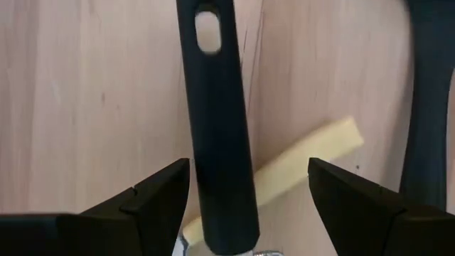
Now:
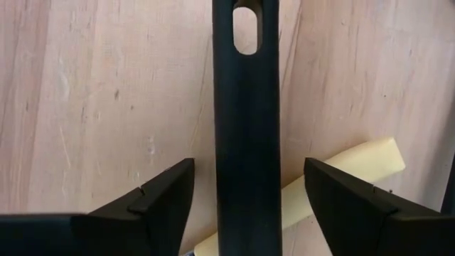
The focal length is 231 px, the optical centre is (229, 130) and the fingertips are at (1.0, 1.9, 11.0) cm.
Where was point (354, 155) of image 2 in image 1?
[318, 136]
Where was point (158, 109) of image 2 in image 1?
[141, 107]
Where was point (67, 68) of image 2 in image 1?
[57, 78]
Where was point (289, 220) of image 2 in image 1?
[265, 196]
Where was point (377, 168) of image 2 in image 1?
[340, 146]
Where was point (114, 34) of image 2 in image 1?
[96, 44]
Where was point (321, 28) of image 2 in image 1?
[282, 25]
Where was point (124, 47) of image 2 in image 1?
[107, 54]
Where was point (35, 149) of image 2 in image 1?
[33, 153]
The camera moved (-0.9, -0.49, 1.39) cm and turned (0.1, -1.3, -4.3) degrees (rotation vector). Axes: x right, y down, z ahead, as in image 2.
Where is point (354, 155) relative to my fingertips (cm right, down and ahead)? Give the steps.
Match in image 1: (318, 136)
Lens distortion: small
With the camera's turn undone = (318, 136) rotated by (-0.1, 1.3, 4.3) degrees = (323, 143)
Shift in x = 323 - 354 = -31 px
Pixels from centre = 323 - 229 = 94 px
Depth = (focal length * move right - pixels from centre * move ahead) / shift = (231 * (-0.9) - 94 * 1.39) / (-31) = (-207.9 - 130.66) / (-31) = -338.56 / (-31) = 10.9 cm
Right of the camera = (x - centre x) * depth / focal length = (354 - 229) * 10.9 / 231 = 5.9 cm
Down from the camera = (y - centre y) * depth / focal length = (155 - 130) * 10.9 / 231 = 1.2 cm
From the fingertips = (right, down, depth) - fingertips = (5.9, 1.2, 10.9) - (1.0, 1.9, 11.0) = (4.9, -0.7, -0.1) cm
If I closed now, would that point be between the fingertips? maybe
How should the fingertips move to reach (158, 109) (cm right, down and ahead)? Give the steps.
Match in image 1: (141, 107)
Lens distortion: small
With the camera's turn undone = (141, 107) rotated by (-0.1, 1.3, 4.3) degrees = (149, 101)
Shift in x = 149 - 158 = -9 px, too small to triangulate
Depth ≈ 10.8 cm
Right of the camera = (x - centre x) * depth / focal length = (158 - 229) * 10.8 / 231 = -3.3 cm
Down from the camera = (y - centre y) * depth / focal length = (109 - 130) * 10.8 / 231 = -1.0 cm
From the fingertips = (right, down, depth) - fingertips = (-3.3, -1.0, 10.8) - (1.0, 1.9, 11.0) = (-4.3, -2.9, -0.2) cm
If I closed now, would that point be between the fingertips? no
